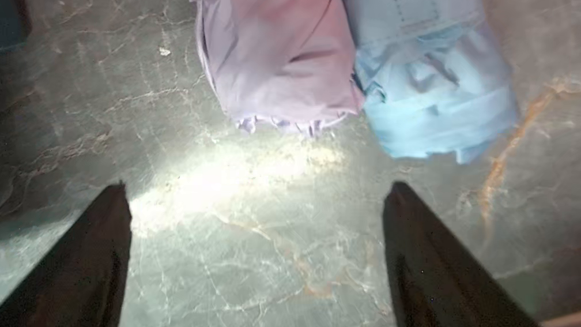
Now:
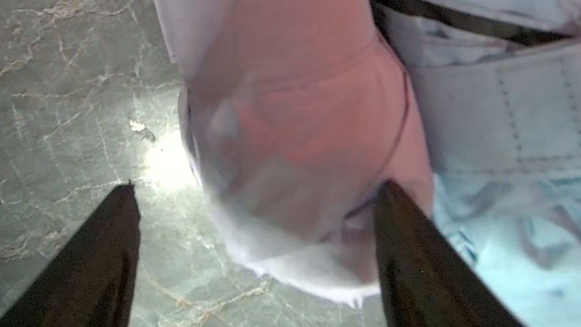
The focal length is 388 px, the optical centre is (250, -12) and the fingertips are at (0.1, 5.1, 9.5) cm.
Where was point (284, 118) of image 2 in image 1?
out of view
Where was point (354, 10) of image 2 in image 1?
out of view
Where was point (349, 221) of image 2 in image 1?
[300, 62]
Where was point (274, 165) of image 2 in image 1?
[254, 27]
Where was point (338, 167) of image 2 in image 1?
[290, 27]
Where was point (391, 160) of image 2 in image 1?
[321, 22]
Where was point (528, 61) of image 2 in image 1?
out of view
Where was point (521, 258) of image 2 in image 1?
[409, 90]
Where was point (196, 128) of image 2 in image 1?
[206, 21]
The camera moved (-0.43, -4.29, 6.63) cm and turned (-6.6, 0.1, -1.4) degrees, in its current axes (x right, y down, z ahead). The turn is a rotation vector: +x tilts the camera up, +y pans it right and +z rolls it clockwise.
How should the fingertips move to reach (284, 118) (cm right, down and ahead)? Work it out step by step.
In image 1: out of view, so can't triangulate
Depth ≈ 9.2 cm
Right of the camera ≈ 0.8 cm
Down from the camera ≈ 2.9 cm
From the fingertips = (right, down, depth) - fingertips = (0.8, 2.9, 9.2) - (0.1, 5.1, 9.5) = (0.7, -2.2, -0.3) cm
Would closing now pinch that exact spot? no
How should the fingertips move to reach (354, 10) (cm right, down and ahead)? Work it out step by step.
In image 1: out of view, so can't triangulate
Depth ≈ 9.7 cm
Right of the camera = (x - centre x) × depth / focal length = (354 - 250) × 9.7 / 388 = 2.6 cm
Down from the camera = (y - centre y) × depth / focal length = (10 - (-12)) × 9.7 / 388 = 0.5 cm
From the fingertips = (right, down, depth) - fingertips = (2.6, 0.5, 9.7) - (0.1, 5.1, 9.5) = (2.5, -4.6, 0.2) cm
Would closing now pinch that exact spot? no
